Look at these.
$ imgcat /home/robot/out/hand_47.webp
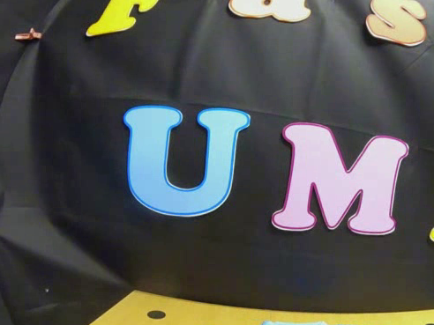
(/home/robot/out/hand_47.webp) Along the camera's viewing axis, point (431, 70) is 0.631 meters out.
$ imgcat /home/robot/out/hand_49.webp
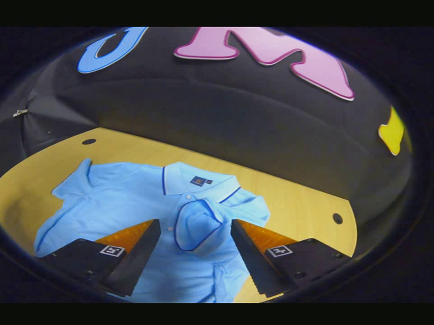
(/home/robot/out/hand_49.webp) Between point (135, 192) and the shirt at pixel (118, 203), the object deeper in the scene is point (135, 192).
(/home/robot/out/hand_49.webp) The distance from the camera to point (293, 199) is 0.358 meters.
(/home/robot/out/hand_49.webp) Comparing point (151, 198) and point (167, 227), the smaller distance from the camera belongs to point (167, 227).
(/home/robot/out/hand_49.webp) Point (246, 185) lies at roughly 0.352 meters from the camera.
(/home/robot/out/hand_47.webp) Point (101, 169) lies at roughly 0.760 meters from the camera.
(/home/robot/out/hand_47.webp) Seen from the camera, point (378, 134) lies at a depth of 0.656 meters.
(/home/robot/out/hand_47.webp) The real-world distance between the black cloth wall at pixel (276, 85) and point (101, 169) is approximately 0.526 meters.
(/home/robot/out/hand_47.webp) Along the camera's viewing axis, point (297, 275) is 0.712 meters out.
